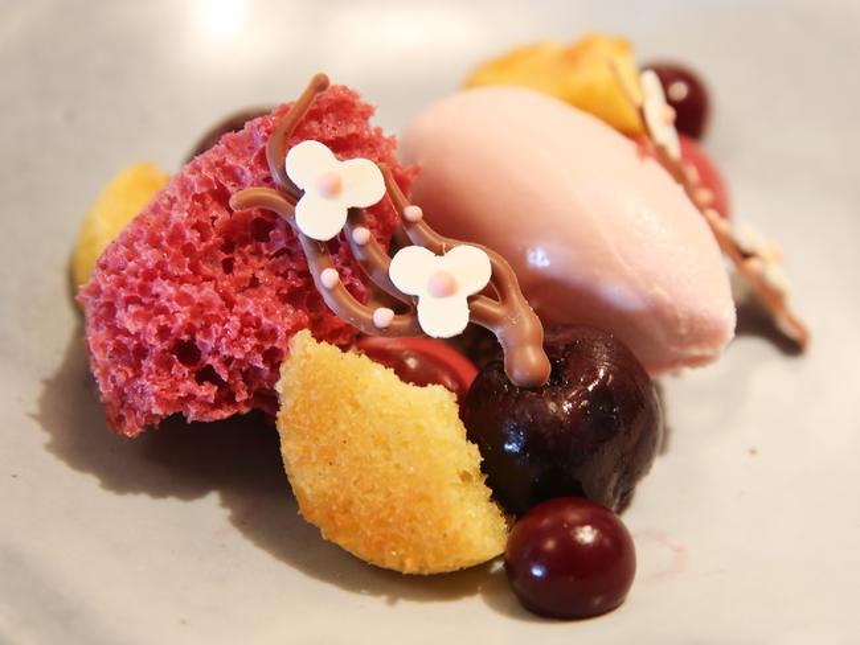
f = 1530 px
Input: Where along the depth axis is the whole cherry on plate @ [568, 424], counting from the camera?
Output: 7.0 in
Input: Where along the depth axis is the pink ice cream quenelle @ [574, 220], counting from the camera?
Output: 7.9 in
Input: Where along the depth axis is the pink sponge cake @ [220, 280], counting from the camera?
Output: 7.4 in
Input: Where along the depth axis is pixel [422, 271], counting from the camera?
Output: 7.3 in
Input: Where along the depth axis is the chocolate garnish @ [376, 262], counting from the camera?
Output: 7.3 in
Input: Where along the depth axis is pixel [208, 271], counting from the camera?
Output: 7.4 in
